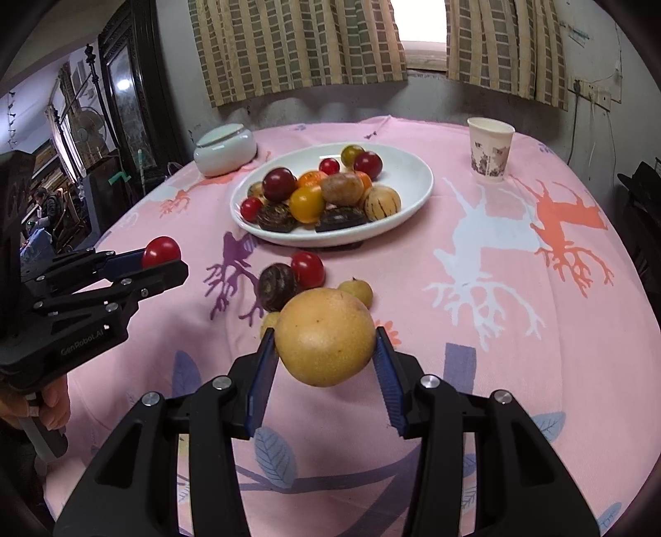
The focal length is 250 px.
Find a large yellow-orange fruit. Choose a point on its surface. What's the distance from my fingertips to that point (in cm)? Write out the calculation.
Where the fingertips would meet: at (329, 339), depth: about 12.9 cm
Large yellow-orange fruit: at (326, 337), depth: about 9.6 cm
Ahead = object depth - fingertip depth = 9.6 - 12.9 = -3.3 cm
Right of the fingertips: about -0.1 cm
Down from the fingertips: about -1.0 cm
Straight-line distance = sqrt(ahead^2 + right^2 + down^2) = sqrt((-3.3)^2 + (-0.1)^2 + (-1.0)^2) = 3.4 cm
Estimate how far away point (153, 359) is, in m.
0.19
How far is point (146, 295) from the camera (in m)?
0.12
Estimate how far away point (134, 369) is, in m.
0.18
